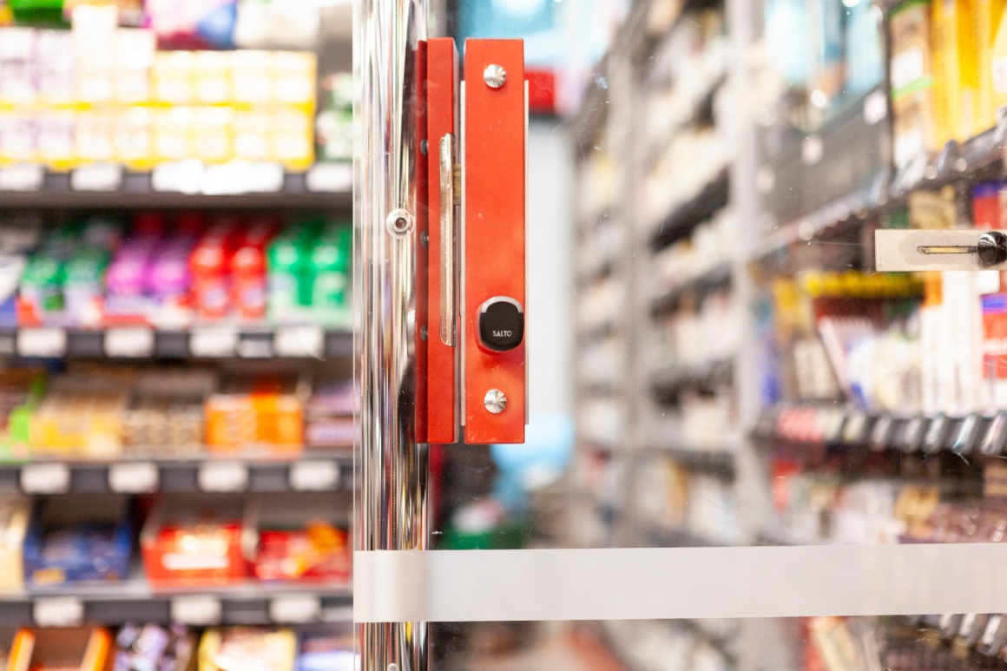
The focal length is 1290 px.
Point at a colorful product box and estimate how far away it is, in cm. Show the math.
Location: (79, 540)
Opposite edges: (24, 560), (131, 521)
Span in pixels = √((131 − 24)² + (560 − 521)²) = 114 px
Physical span ≈ 14.3 cm
Distance = focal length × physical span / span in pixels = 1290 × 14.3 / 114 = 161.8 cm
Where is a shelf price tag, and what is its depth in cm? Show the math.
Location: (243, 179)
Opposite edges: (202, 180), (282, 175)
Span in pixels = √((282 − 202)² + (180 − 175)²) = 80 px
Physical span ≈ 9.9 cm
Distance = focal length × physical span / span in pixels = 1290 × 9.9 / 80 = 159.6 cm
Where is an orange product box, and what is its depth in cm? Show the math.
Location: (195, 541)
Opposite edges: (141, 553), (251, 527)
Span in pixels = √((251 − 141)² + (553 − 527)²) = 113 px
Physical span ≈ 14.1 cm
Distance = focal length × physical span / span in pixels = 1290 × 14.1 / 113 = 161.0 cm
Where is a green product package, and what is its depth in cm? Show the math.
Location: (285, 276)
Opposite edges: (281, 320), (288, 235)
Span in pixels = √((288 − 281)² + (320 − 235)²) = 85 px
Physical span ≈ 10.9 cm
Distance = focal length × physical span / span in pixels = 1290 × 10.9 / 85 = 165.4 cm
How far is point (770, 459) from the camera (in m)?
0.99
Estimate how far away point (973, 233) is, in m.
0.99
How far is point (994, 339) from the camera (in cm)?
99.3
